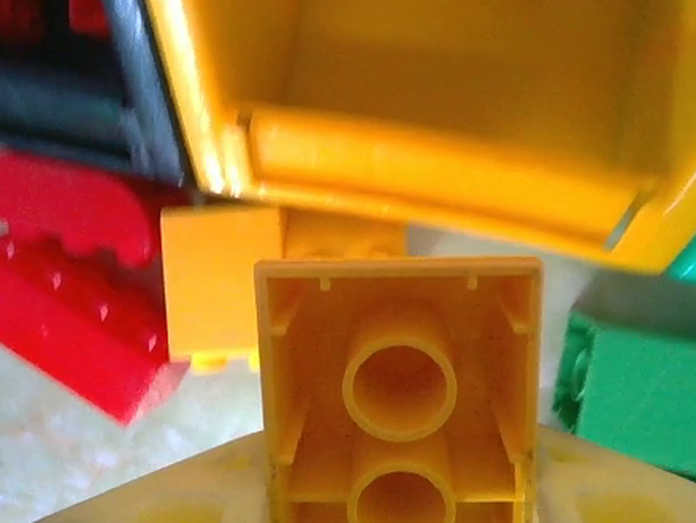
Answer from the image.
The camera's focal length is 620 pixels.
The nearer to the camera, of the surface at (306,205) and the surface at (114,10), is the surface at (114,10).
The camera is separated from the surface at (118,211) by 0.16 metres.
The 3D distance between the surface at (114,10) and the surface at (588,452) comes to 0.11 metres.
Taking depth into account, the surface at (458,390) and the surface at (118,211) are 0.12 metres apart.
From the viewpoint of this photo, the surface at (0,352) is 0.21 metres away.
